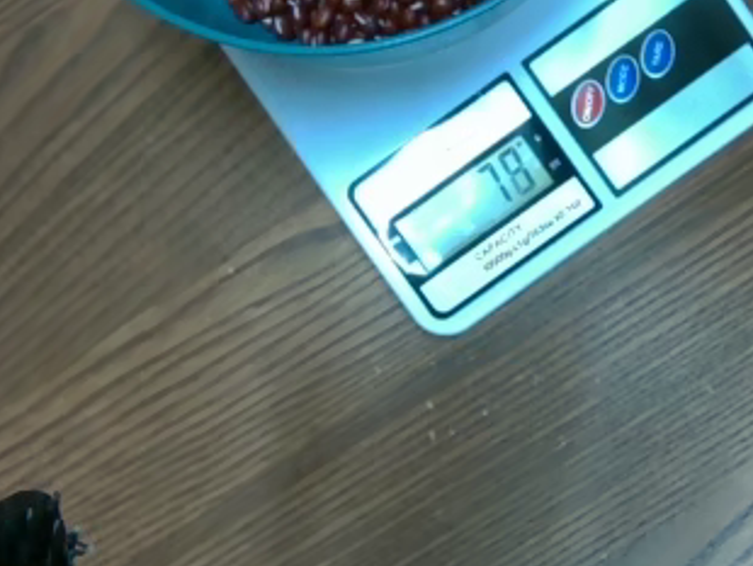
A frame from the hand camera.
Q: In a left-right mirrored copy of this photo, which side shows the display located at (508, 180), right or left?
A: Left
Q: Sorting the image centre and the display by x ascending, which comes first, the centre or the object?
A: The centre
